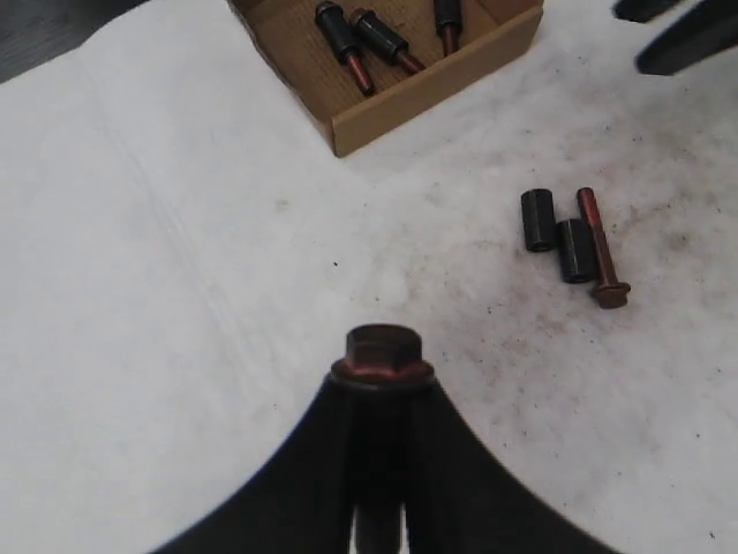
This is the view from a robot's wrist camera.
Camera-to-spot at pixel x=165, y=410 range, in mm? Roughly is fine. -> about 308 mm
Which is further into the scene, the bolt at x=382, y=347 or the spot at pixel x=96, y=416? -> the spot at pixel x=96, y=416
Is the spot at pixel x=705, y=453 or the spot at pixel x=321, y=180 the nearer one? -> the spot at pixel x=705, y=453
